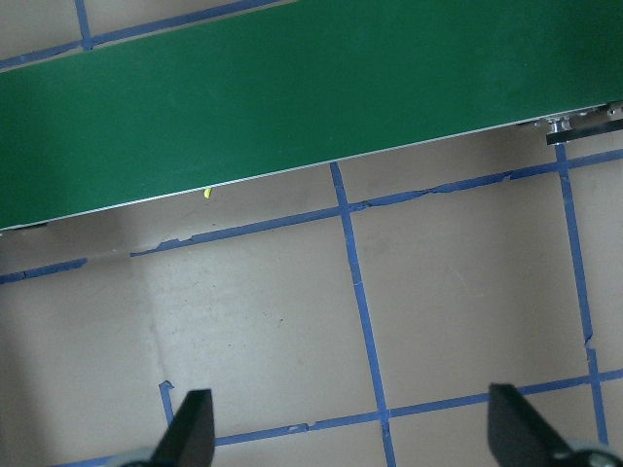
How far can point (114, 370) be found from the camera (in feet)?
1.75

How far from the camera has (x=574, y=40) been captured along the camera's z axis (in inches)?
15.99

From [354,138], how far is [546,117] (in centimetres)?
17.8

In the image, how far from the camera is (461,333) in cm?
50.7

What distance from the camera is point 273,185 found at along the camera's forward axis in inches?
19.79

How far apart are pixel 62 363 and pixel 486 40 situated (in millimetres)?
577

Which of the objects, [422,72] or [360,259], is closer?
[422,72]

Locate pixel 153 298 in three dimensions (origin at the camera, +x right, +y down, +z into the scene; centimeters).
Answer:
(-18.8, 7.6, 52.2)

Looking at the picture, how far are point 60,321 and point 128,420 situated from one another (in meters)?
0.14

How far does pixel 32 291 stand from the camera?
0.53 m

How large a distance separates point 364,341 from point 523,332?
177 mm

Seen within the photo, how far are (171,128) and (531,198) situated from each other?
383 millimetres

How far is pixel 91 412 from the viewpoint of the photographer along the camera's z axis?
539 millimetres

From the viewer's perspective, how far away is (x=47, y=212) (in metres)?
0.44

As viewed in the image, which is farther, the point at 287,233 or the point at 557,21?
the point at 287,233

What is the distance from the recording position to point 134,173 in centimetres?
43.3

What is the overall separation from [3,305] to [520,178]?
611mm

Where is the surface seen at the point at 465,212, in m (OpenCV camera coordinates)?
(0.165, -0.022, 0.495)

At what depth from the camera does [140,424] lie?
1.762ft

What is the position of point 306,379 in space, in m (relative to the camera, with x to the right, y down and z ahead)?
(-0.011, 0.171, 0.521)
